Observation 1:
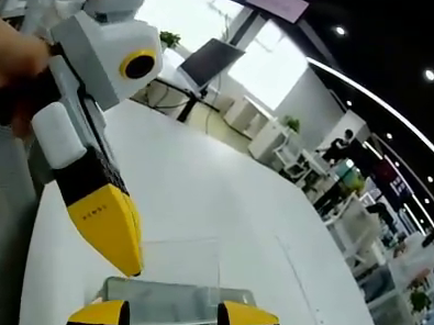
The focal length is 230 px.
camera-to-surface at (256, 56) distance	4.89m
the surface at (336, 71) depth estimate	4.57m
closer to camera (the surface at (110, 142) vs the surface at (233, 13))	the surface at (110, 142)
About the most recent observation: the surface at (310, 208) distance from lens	1.12m
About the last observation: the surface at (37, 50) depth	0.10m
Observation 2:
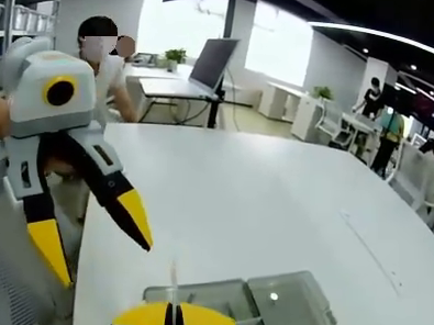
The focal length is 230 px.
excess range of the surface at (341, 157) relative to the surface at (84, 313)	0.82m
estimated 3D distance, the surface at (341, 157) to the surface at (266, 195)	0.70m
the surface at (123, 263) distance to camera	0.27m
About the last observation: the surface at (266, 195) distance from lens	0.52m
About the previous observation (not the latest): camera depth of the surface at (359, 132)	5.04m
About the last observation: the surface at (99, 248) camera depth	0.28m
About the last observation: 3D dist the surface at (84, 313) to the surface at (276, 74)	5.51m
